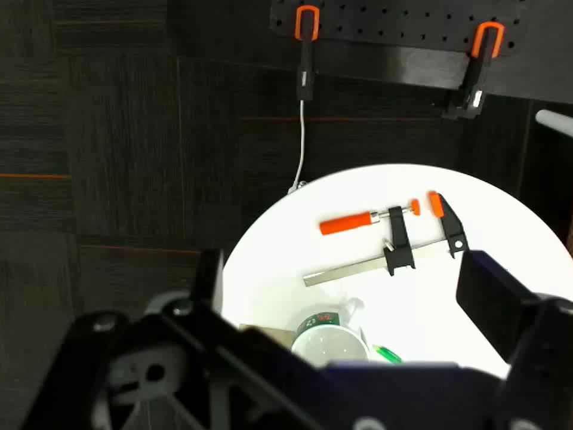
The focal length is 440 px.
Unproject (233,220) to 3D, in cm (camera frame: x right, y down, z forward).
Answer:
(-17.4, 1.7, 142.6)

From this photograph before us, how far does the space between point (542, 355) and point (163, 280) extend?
150.1cm

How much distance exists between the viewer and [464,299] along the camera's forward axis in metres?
0.160

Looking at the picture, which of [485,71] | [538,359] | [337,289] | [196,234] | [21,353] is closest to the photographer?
[538,359]

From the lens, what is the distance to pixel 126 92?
1.354m

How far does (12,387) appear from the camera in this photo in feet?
5.538

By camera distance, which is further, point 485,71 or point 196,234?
point 196,234

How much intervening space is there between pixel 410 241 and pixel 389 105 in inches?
28.75

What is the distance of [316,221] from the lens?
2.273ft

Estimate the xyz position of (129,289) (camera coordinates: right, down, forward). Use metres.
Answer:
(-0.558, 0.267, 1.522)

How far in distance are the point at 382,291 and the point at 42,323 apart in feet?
4.638

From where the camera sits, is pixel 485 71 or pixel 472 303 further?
pixel 485 71

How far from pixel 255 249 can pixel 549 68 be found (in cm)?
48.6

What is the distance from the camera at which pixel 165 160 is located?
4.584 feet

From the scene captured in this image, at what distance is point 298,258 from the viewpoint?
2.347 feet

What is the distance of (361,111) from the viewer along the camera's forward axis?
1.327 metres

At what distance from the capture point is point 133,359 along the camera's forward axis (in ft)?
0.351

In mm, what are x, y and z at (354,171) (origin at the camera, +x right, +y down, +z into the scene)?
(101, -65, 669)

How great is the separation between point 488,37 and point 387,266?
33.9 cm

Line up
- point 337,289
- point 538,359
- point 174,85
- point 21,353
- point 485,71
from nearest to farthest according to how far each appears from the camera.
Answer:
point 538,359 → point 485,71 → point 337,289 → point 174,85 → point 21,353

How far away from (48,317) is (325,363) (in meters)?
1.338

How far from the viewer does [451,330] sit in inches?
28.89

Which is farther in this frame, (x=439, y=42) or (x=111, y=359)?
(x=439, y=42)
